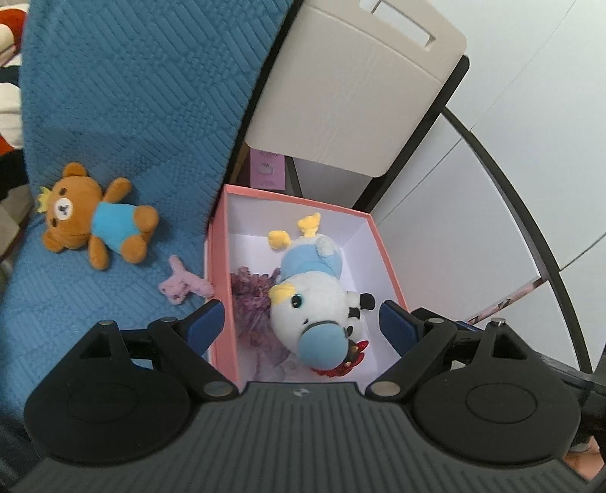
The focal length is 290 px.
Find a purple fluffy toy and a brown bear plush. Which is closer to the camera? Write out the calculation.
Purple fluffy toy: pixel (252, 303), depth ~ 42.0 cm
Brown bear plush: pixel (95, 224), depth ~ 37.1 cm
Comparison: 37.1 < 42.0
Closer to the camera: brown bear plush
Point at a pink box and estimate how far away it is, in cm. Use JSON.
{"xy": [218, 288], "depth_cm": 38.7}
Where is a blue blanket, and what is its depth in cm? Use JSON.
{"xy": [133, 95], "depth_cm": 29.3}
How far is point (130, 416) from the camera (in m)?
0.05
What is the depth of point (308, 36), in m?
0.30
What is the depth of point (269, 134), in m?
0.43
